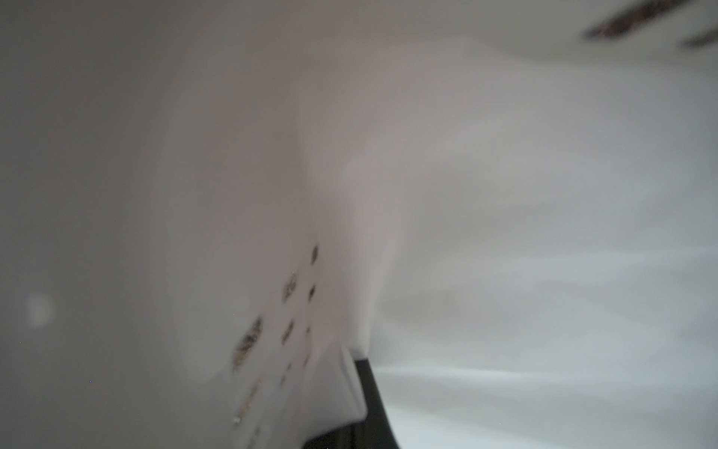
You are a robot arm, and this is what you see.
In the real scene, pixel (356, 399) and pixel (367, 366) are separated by 1.4 centimetres, point to point.
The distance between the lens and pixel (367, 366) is 8.3 centimetres.
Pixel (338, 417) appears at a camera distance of 6.4 centimetres.
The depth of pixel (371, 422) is 6.3 centimetres.
